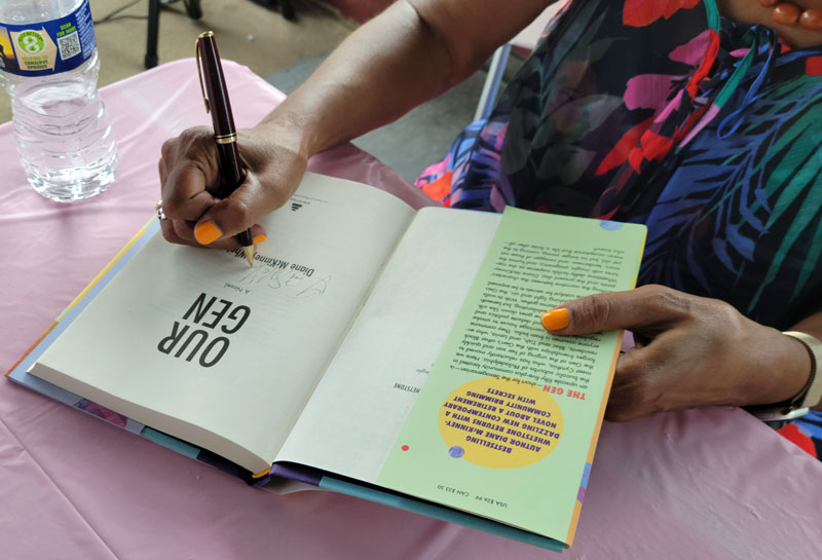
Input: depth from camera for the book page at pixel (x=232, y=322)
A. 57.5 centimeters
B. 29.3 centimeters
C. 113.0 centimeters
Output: A
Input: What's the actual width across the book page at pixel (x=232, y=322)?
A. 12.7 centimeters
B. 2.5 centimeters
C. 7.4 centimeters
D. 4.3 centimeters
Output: A
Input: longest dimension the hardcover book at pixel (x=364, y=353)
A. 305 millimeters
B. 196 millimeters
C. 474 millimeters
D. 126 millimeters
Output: A
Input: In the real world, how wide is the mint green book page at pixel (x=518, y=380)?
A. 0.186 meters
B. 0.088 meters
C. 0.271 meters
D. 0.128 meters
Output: B
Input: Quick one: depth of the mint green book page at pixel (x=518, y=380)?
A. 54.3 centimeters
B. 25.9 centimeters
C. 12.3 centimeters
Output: A
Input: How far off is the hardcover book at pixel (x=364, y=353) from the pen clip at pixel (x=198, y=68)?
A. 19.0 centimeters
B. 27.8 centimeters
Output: A
